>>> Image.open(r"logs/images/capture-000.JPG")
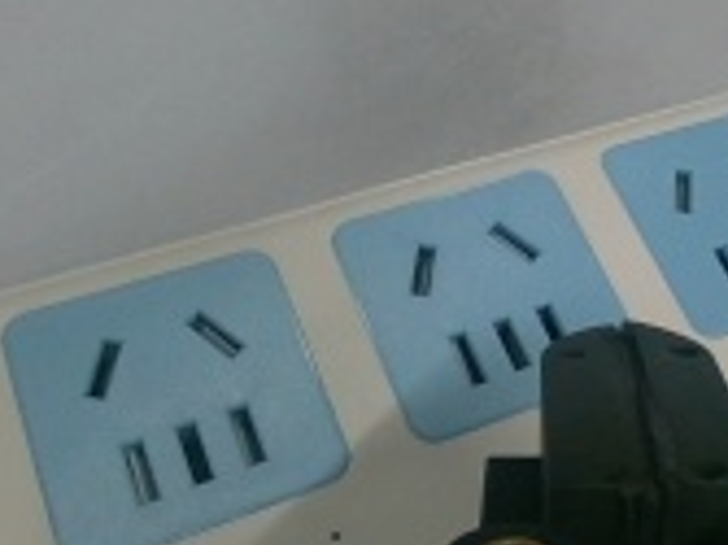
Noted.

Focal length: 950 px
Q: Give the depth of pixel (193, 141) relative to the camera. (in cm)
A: Somewhere near 17.7 cm.
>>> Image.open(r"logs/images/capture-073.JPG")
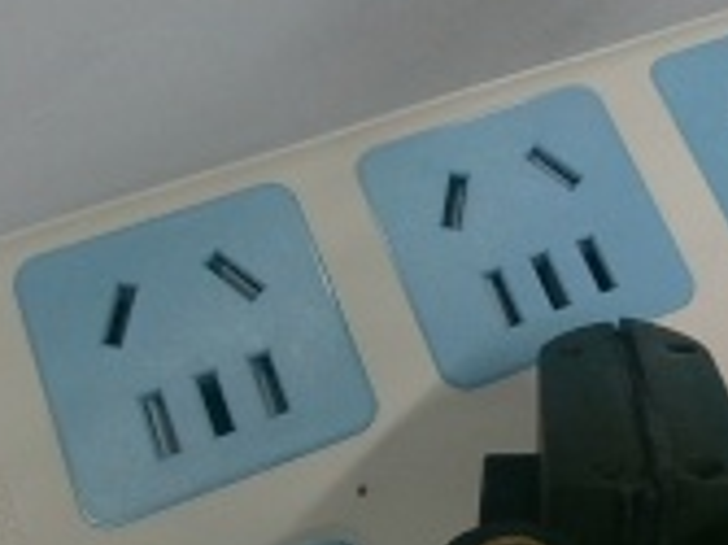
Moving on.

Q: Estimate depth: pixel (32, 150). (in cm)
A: I'd estimate 16.2 cm.
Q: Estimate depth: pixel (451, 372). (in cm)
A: Its depth is about 11.1 cm.
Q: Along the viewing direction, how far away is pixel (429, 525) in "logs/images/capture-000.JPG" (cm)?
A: I'd say 11.3 cm.
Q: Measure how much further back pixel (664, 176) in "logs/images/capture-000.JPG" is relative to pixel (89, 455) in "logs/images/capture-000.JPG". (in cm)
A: 2.2 cm behind.
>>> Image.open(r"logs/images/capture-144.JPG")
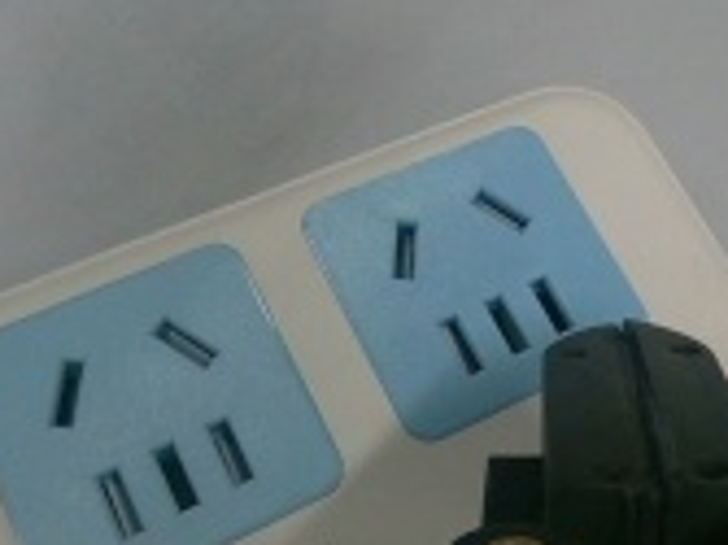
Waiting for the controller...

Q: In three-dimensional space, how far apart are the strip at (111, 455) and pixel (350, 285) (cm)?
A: Looks like 3.3 cm.
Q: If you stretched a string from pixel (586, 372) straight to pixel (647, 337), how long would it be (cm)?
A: I'd say 0.9 cm.
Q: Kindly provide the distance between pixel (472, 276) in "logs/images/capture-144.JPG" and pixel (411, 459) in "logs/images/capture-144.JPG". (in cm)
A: Close to 2.5 cm.
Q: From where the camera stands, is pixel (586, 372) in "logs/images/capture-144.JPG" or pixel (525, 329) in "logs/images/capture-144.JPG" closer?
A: Pixel (586, 372) in "logs/images/capture-144.JPG" is closest.
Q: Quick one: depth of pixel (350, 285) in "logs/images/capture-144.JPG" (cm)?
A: I'd estimate 11.8 cm.
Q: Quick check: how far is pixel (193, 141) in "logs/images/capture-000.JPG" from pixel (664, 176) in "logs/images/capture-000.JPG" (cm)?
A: Roughly 8.4 cm in a straight line.
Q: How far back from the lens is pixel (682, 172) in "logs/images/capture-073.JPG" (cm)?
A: Around 12.0 cm.
